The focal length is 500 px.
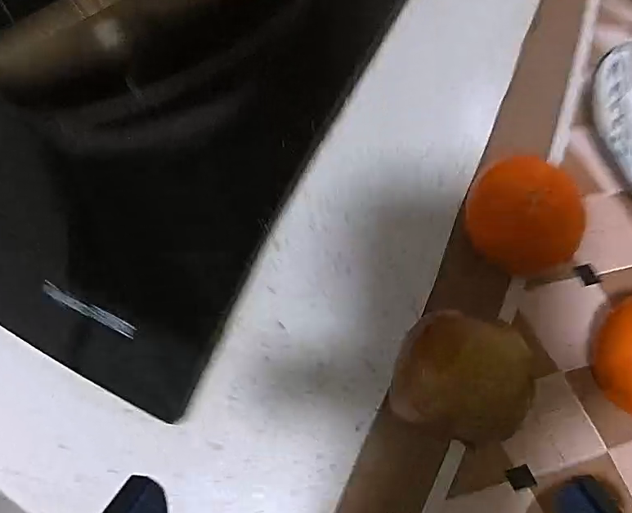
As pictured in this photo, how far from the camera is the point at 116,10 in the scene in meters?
0.188

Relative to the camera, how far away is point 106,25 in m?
0.193

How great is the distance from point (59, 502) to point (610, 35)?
47.3 centimetres

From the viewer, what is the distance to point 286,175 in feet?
0.893

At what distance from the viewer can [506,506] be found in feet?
0.651

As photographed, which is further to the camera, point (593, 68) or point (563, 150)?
point (593, 68)

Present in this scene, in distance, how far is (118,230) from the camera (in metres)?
0.271

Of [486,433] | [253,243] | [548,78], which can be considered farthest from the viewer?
[548,78]

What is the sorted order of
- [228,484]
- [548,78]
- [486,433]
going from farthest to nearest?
1. [548,78]
2. [228,484]
3. [486,433]

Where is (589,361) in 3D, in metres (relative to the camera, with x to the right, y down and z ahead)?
(0.136, 0.049, 0.220)

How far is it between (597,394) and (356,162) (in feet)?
0.581

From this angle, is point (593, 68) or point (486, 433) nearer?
point (486, 433)

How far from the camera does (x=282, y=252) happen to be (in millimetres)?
260

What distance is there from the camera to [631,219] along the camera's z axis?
0.809 feet

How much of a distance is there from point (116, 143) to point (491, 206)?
8.85 inches

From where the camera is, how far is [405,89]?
293mm

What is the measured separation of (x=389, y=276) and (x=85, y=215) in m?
0.181

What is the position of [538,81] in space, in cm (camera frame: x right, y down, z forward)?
(13.9, -11.8, 28.8)

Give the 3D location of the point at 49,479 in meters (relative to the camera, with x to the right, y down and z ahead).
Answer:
(-0.149, 0.114, 0.227)

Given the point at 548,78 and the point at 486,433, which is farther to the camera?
the point at 548,78

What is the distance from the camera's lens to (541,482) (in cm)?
20.1

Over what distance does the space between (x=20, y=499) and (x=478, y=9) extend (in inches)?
16.99

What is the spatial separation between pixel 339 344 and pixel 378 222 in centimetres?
6.7
